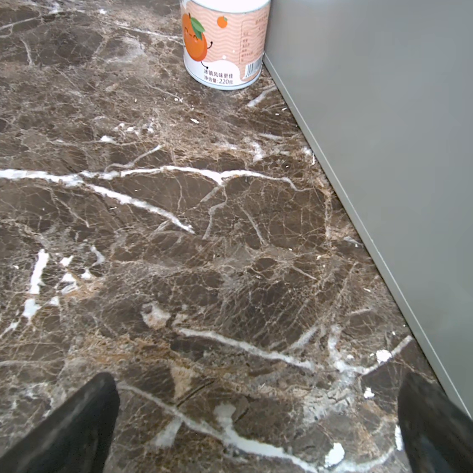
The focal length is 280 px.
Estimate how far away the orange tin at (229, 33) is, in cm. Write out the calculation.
True size: about 6.9 cm
Edges: (182, 33), (266, 33)
Apparent size = 266 - 182 = 84 px
Distance from the camera = focal length * true size / apparent size = 280 * 6.9 / 84 = 23.0 cm
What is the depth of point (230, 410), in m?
0.149
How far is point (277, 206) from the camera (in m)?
0.211
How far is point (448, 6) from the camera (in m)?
0.116
